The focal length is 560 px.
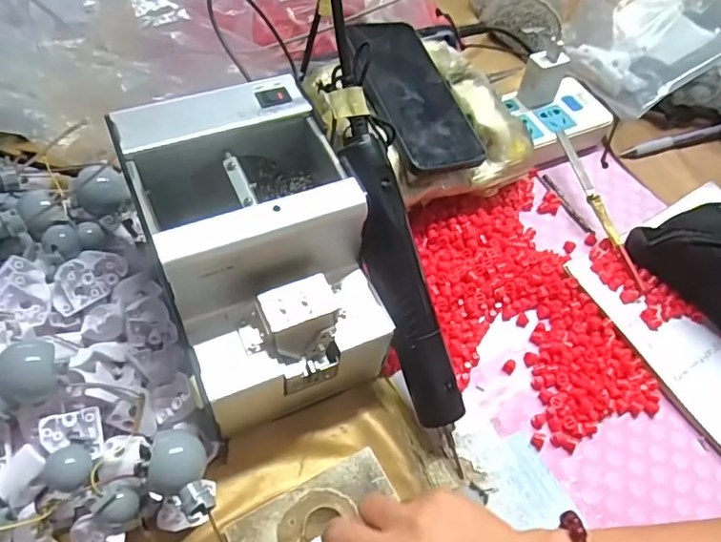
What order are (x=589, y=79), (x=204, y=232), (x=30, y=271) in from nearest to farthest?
(x=204, y=232)
(x=30, y=271)
(x=589, y=79)

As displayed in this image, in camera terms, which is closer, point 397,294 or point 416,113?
point 397,294

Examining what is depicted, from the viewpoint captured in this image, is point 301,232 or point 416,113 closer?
point 301,232

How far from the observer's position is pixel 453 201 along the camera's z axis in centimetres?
52.1

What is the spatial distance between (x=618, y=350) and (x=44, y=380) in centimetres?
41.4

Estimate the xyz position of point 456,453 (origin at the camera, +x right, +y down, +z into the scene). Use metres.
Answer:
(0.068, 0.130, 0.396)

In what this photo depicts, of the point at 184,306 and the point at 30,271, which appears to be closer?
the point at 184,306

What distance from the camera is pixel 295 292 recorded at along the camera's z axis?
0.341 m

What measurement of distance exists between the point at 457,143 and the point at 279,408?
26.4 cm

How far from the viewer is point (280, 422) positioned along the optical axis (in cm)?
39.4

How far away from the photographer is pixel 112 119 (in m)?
0.348

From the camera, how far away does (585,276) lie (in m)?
0.503

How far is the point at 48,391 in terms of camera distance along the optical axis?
12.70 inches

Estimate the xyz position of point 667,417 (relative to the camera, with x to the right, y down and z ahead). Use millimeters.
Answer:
(238, 114, 431)

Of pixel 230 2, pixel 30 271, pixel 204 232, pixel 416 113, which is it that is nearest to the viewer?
pixel 204 232

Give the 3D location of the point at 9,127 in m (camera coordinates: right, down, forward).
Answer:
(-0.287, -0.117, 0.453)

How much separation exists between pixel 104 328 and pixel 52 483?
99 millimetres

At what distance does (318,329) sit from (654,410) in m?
0.280

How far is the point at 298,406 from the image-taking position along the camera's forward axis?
400mm

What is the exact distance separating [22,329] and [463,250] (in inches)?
13.36

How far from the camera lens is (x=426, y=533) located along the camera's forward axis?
0.880ft

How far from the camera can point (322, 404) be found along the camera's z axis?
410 millimetres

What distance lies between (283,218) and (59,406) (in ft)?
0.613
